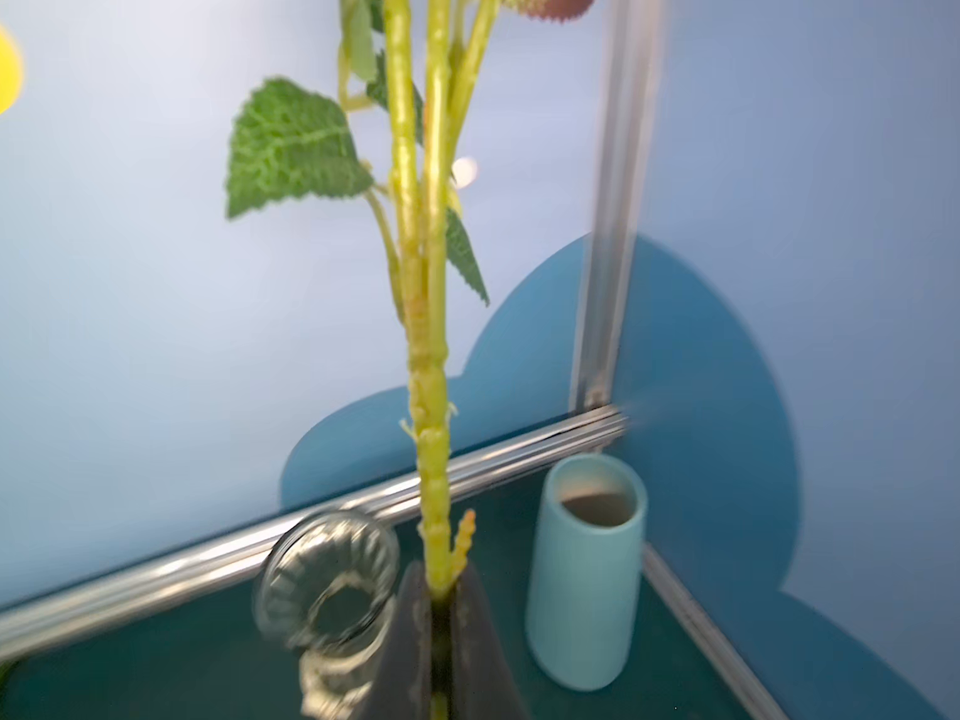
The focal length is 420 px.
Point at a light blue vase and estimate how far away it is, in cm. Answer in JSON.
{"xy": [583, 590], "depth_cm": 32.7}
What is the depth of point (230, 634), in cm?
48.8
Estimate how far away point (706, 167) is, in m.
0.360
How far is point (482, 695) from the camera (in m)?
0.063
